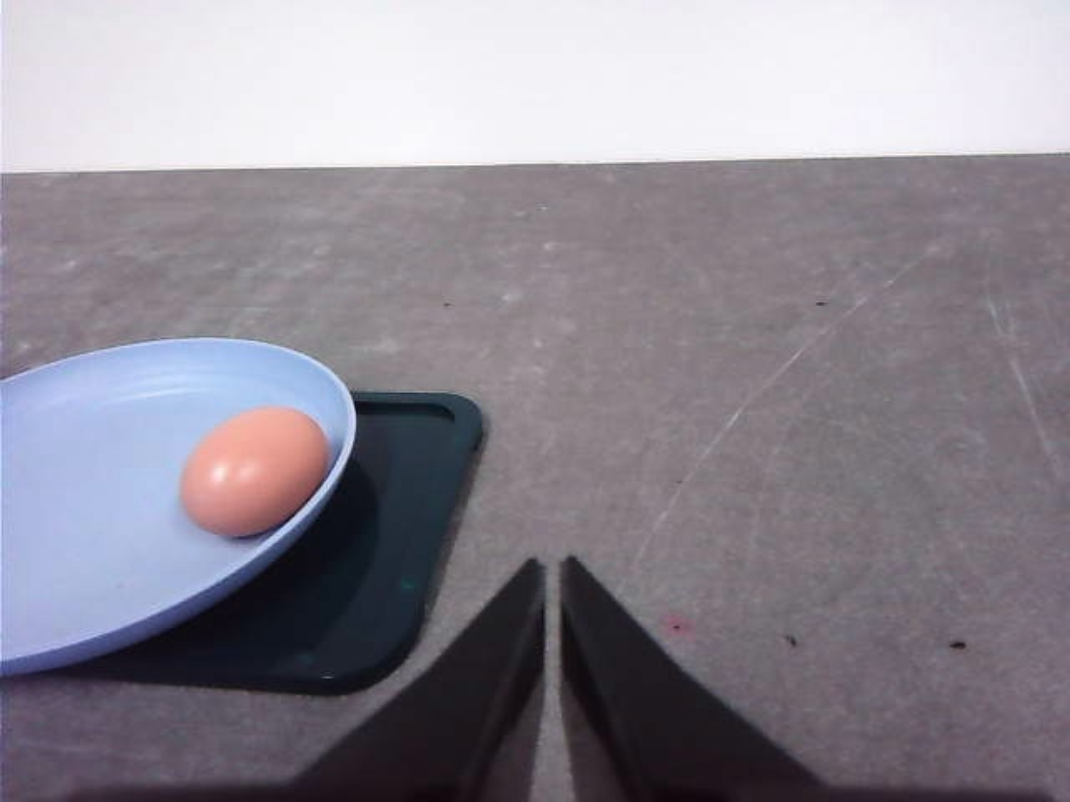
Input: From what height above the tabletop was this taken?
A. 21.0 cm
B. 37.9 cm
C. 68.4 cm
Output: A.
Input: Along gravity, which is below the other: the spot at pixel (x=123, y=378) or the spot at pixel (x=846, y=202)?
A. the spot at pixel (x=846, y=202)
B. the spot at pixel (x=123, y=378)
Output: A.
